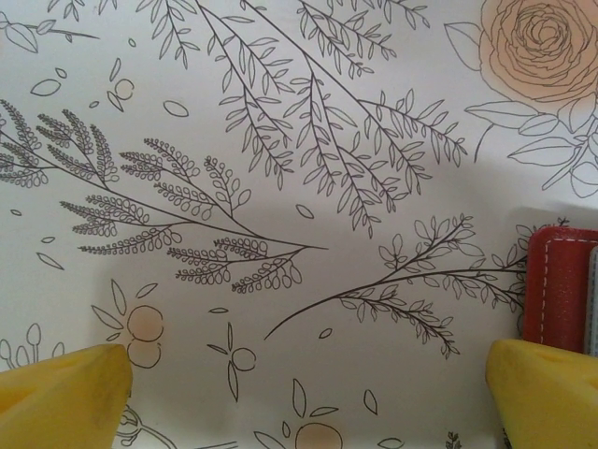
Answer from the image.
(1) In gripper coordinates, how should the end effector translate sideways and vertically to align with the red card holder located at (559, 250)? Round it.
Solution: Right: 6 cm / up: 3 cm.
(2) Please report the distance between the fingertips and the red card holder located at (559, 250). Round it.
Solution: ~7 cm.
